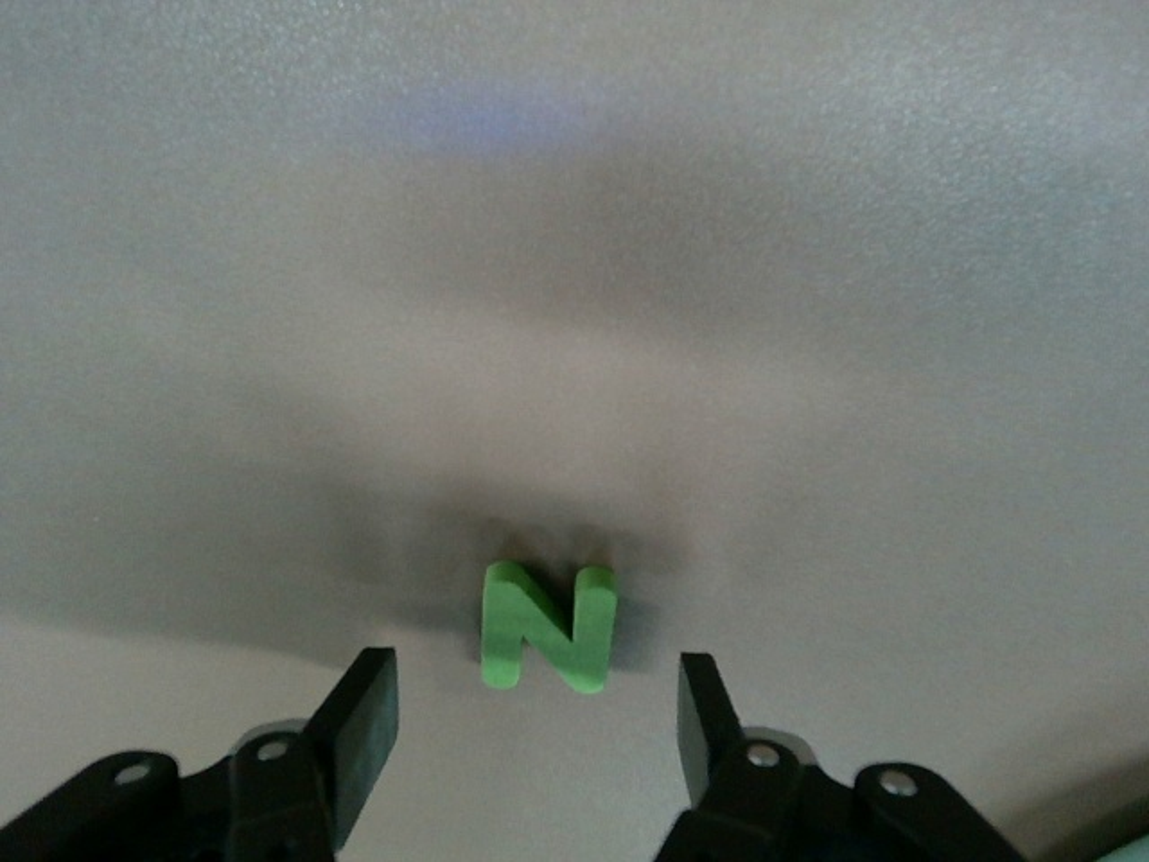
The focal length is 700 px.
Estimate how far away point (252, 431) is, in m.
0.14
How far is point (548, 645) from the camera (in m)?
0.16
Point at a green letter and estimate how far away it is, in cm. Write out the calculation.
Position in the image: (521, 611)
Edge pixels: (481, 623), (610, 631)
Size in pixels = sqrt((610 - 481)^2 + (631 - 623)^2) = 129 px
True size: about 2.9 cm
Depth = focal length * true size / size in pixels = 700 * 2.9 / 129 = 15.7 cm
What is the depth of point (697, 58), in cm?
11.4
